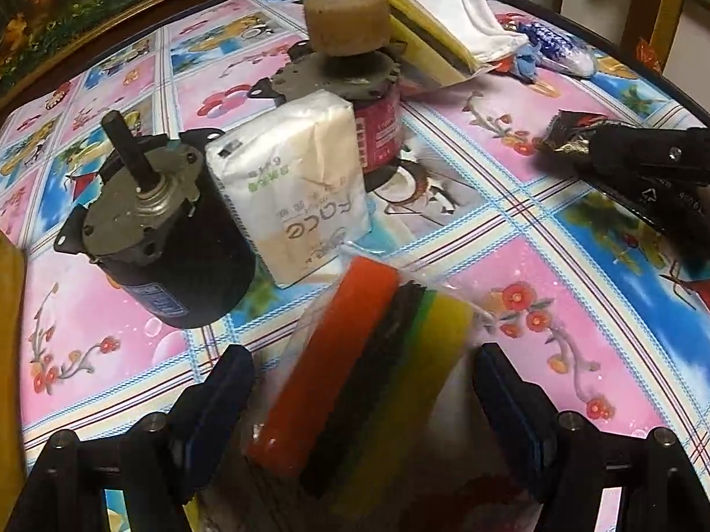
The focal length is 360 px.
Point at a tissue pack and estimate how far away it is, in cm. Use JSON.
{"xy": [298, 187], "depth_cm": 11.2}
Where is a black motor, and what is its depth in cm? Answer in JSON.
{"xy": [167, 245], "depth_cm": 9.8}
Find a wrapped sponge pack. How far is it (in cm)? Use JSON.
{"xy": [374, 366], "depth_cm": 10.6}
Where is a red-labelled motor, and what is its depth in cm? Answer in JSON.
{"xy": [374, 129], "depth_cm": 14.1}
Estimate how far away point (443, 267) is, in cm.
14.3
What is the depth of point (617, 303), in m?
0.12
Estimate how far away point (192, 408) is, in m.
0.08
